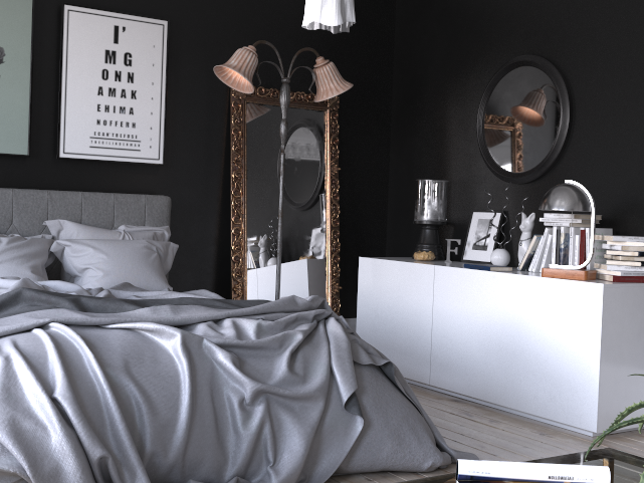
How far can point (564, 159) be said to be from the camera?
6065 mm

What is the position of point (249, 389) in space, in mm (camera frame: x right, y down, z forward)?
(-313, 640, 3869)

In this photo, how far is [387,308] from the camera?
6.65 metres

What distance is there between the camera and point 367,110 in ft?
24.9

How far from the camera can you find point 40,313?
13.1 ft

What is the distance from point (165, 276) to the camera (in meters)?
5.94

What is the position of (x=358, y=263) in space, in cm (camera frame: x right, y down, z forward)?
(31, 19, 762)

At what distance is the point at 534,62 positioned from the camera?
20.4 ft

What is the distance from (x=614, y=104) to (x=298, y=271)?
2.75m

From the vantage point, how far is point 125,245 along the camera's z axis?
230 inches

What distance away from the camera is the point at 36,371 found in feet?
11.6

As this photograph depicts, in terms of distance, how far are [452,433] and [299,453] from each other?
4.72ft

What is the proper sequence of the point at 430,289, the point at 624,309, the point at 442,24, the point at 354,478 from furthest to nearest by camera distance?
1. the point at 442,24
2. the point at 430,289
3. the point at 624,309
4. the point at 354,478

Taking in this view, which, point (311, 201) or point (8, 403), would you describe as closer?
point (8, 403)

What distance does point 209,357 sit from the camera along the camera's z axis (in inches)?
155

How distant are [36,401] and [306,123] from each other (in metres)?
4.24

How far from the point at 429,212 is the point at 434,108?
0.94 meters

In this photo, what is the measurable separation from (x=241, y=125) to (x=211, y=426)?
3.55 m

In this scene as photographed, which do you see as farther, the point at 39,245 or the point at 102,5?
the point at 102,5

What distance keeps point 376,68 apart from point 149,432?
4.75 meters

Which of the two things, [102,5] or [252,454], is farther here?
[102,5]

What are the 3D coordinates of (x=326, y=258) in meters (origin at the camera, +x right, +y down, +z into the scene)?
(0.03, 0.14, 7.28)

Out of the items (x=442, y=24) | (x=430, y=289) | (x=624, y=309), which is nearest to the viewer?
(x=624, y=309)
